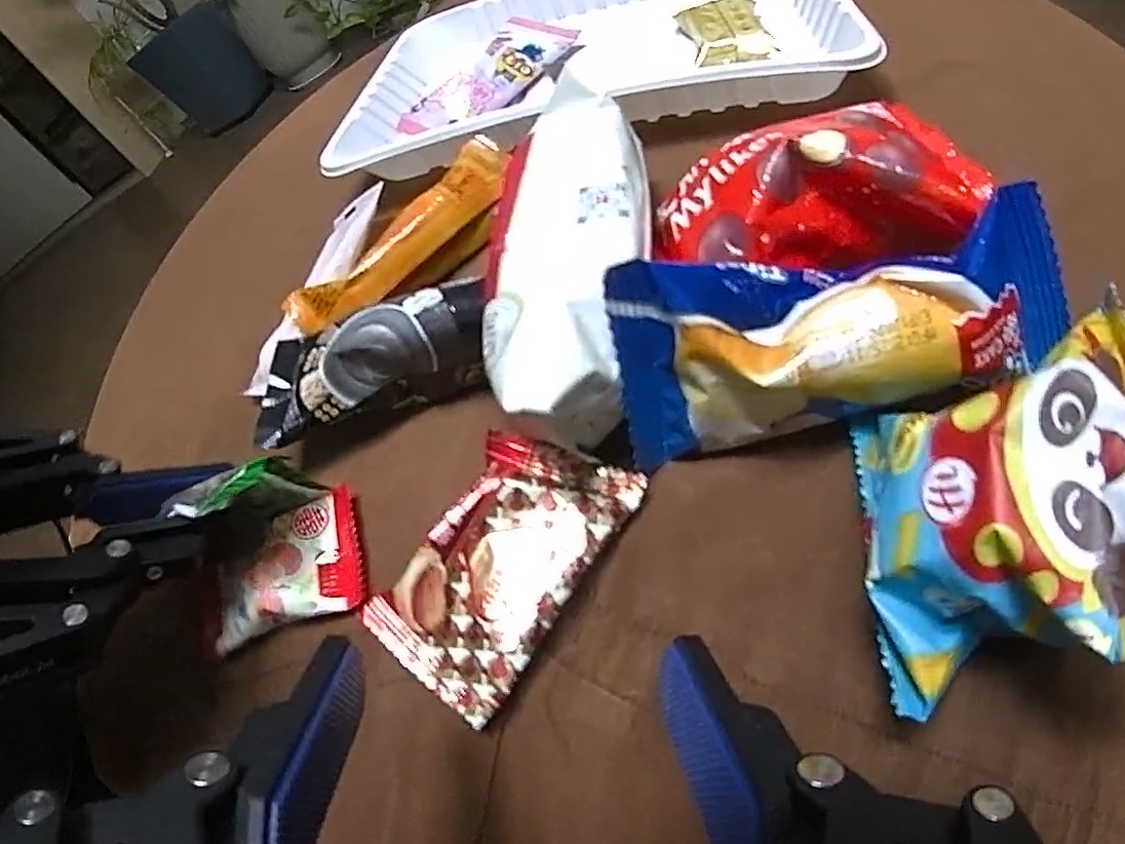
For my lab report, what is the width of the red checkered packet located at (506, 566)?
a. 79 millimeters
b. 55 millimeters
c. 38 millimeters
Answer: c
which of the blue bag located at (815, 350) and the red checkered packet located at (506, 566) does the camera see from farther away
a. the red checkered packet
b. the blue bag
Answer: a
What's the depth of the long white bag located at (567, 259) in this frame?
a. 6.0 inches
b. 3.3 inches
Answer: a
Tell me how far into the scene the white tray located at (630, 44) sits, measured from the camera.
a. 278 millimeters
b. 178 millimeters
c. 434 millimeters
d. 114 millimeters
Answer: a
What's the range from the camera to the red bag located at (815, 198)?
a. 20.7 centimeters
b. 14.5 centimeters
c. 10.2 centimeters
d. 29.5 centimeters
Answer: b
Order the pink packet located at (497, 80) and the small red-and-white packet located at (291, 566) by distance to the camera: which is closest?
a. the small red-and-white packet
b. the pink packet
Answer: a
